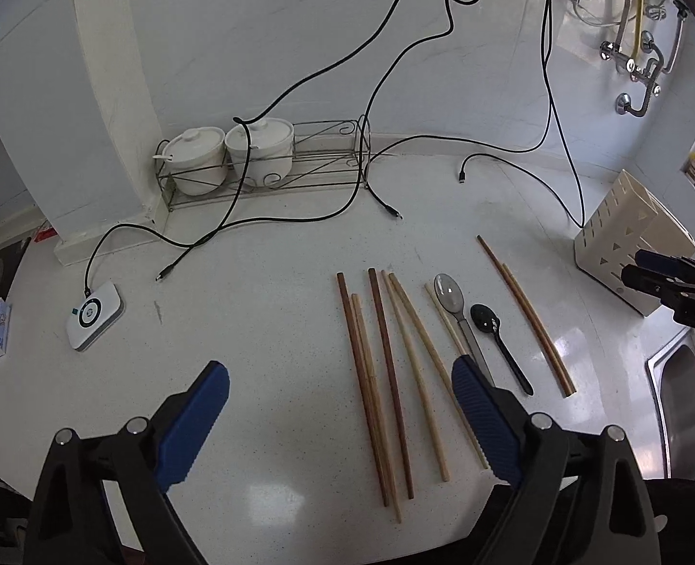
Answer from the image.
Find the distance between the surface at <195, 251> and the camera. -> approx. 35.1 cm
Work out how far the surface at <360, 486> is from the surface at <532, 189>. -> approx. 56.9 cm
What's the camera-distance offset of the surface at <532, 189> beyond the surface at <360, 486>? -> approx. 26.1 cm
